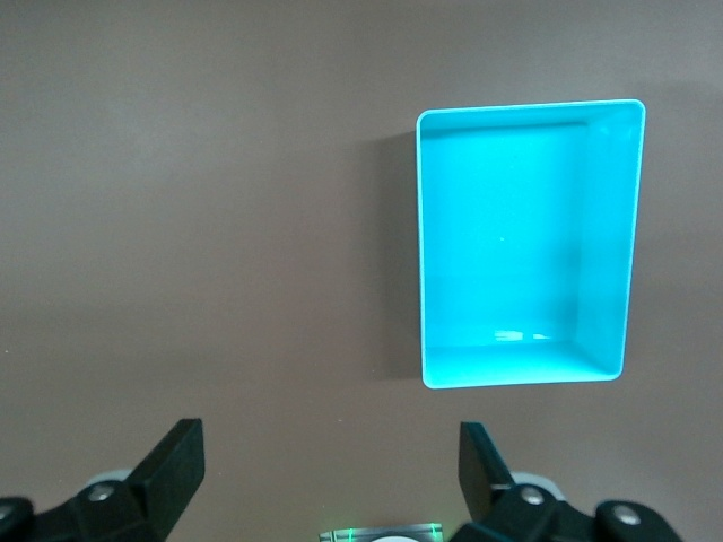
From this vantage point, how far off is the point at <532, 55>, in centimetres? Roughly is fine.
54 centimetres
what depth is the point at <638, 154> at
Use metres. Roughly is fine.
0.47 metres
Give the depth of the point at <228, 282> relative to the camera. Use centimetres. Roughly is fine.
61 centimetres
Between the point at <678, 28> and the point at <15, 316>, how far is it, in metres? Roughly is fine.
0.96 metres
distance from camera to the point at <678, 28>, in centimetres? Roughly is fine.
53 centimetres
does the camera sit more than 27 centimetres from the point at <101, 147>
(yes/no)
yes
